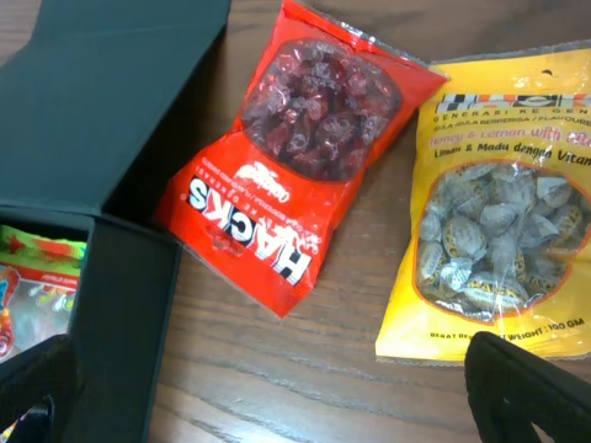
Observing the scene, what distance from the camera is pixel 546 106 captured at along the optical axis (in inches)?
7.79

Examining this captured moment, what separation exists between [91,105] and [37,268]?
4.63 inches

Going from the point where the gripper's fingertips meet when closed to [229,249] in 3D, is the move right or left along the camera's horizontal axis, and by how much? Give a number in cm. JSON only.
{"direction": "left", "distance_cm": 3.1}

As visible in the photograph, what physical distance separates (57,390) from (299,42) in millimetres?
215

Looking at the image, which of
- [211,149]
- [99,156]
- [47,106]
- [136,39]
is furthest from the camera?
[136,39]

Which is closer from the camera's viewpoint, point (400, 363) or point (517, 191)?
point (517, 191)

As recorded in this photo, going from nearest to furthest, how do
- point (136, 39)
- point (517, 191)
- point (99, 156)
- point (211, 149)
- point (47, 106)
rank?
point (517, 191) → point (99, 156) → point (211, 149) → point (47, 106) → point (136, 39)

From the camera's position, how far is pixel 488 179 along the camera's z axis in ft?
0.64

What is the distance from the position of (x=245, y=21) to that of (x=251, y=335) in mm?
220

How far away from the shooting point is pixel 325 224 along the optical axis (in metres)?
0.21

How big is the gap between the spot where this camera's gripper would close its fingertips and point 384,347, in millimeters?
121

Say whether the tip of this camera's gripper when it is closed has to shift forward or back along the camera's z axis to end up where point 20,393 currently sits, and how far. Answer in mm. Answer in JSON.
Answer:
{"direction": "back", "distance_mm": 22}

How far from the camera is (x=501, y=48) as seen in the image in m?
0.24

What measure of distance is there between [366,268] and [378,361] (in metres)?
0.05

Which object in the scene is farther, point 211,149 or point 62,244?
point 62,244

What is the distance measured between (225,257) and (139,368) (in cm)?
8.6

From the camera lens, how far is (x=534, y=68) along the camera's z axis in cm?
20.9

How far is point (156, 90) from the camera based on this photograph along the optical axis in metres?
0.24

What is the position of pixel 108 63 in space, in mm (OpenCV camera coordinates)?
(-138, -117, 285)

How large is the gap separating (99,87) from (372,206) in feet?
0.65

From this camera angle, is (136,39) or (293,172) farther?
(136,39)

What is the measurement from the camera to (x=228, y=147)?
228 millimetres

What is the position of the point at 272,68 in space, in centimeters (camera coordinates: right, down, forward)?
(-1.3, -8.9, 23.2)

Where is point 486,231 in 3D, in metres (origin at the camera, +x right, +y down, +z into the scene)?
(0.088, 0.005, 0.191)

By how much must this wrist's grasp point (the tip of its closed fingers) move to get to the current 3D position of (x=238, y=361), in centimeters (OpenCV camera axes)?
(-2.7, 5.0, 14.4)

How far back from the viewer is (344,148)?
21.9cm

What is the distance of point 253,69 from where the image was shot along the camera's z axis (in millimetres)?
278
